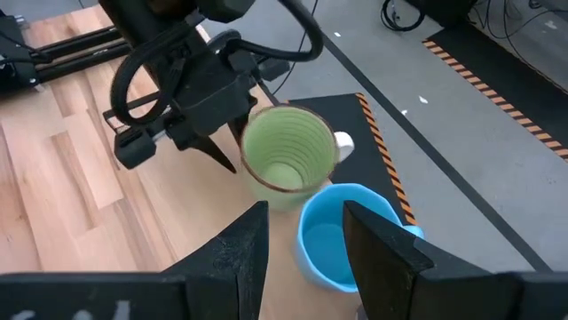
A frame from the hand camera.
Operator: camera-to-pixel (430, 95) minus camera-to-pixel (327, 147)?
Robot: 1.505 m.
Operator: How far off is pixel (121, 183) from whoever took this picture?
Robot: 0.485 m.
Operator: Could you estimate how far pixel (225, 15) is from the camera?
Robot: 0.207 m.
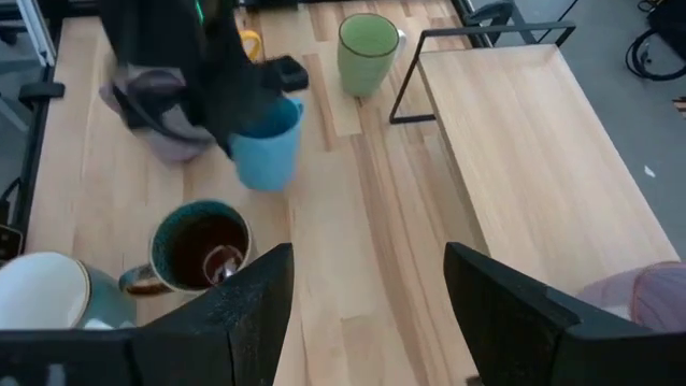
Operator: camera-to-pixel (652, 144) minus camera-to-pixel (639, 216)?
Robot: 1.334 m.
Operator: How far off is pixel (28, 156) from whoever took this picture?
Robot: 0.488 m.
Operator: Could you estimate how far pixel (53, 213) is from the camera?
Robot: 0.458 m.
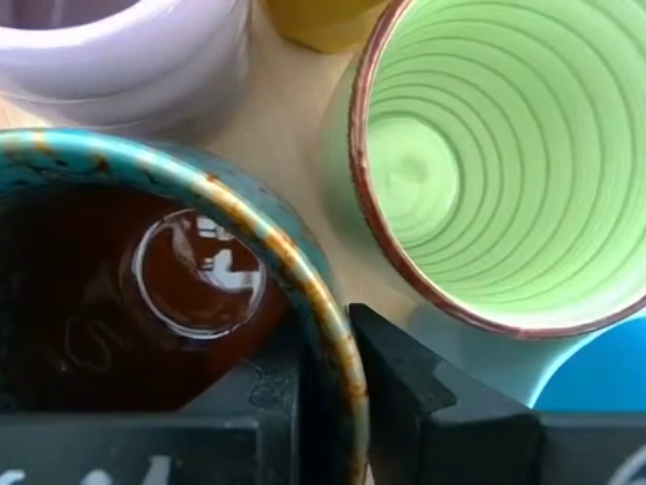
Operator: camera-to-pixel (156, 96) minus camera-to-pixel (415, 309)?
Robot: -0.094 m.
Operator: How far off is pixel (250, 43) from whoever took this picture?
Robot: 0.186 m.
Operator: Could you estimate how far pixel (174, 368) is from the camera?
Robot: 0.150 m.
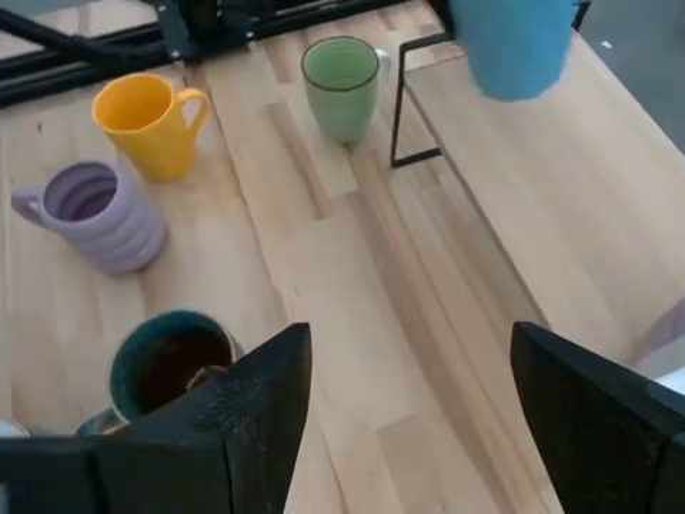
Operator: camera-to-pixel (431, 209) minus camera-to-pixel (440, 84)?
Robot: 0.108 m.
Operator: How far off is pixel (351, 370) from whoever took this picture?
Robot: 0.470 m.
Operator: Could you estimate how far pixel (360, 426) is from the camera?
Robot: 0.445 m.
